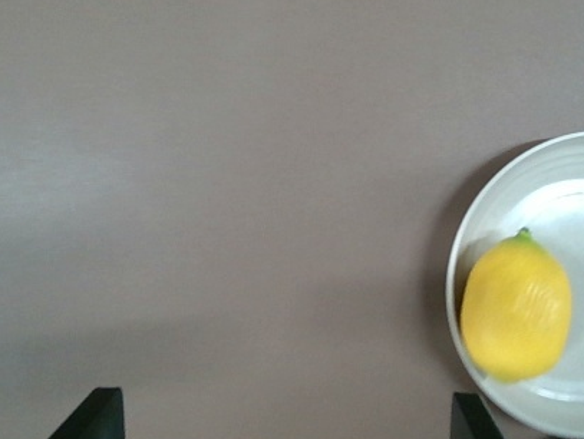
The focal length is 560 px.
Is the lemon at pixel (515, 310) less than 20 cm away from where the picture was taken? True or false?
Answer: false
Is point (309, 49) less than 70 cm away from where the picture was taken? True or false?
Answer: true
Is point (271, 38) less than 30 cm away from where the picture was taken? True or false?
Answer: false
